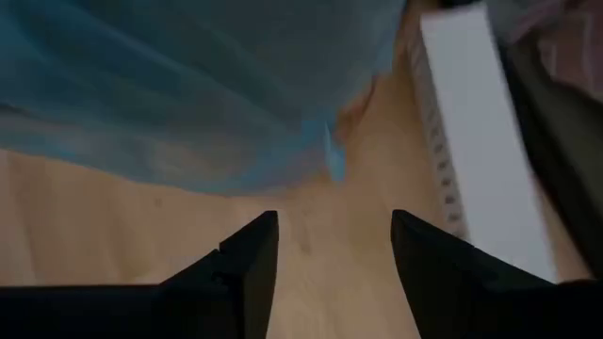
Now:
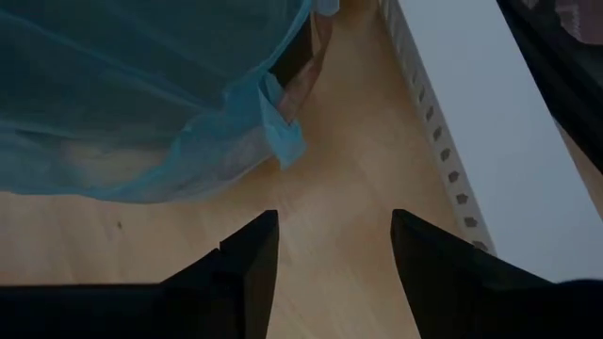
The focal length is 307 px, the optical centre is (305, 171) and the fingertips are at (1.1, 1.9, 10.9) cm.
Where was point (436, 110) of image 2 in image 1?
[440, 132]
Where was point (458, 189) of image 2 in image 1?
[448, 193]
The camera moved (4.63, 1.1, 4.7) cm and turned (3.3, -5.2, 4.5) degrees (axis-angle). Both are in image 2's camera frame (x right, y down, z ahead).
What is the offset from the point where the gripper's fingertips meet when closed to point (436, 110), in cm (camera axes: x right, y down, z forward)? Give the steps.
In image 1: (440, 132)
Lens distortion: small
Corrected for the turn = (440, 132) rotated by (-3.3, 5.2, -4.5) degrees = (471, 137)
Shift in x = 471 - 436 = 35 px
Pixels from centre = 471 - 305 = 166 px
Depth = (focal length · move right - pixels from centre · move ahead) / shift = (307 · 4.63 - 166 · 4.7) / 35 = (1421.41 - 780.2) / 35 = 641.21 / 35 = 18.3 cm
Right of the camera = (x - centre x) · depth / focal length = (436 - 305) · 18.3 / 307 = 7.8 cm
Down from the camera = (y - centre y) · depth / focal length = (110 - 171) · 18.3 / 307 = -3.6 cm
Offset = (right, down, depth) - fingertips = (7.8, -3.6, 18.3) - (1.1, 1.9, 10.9) = (6.7, -5.5, 7.4) cm
Would closing now pinch that exact spot? no
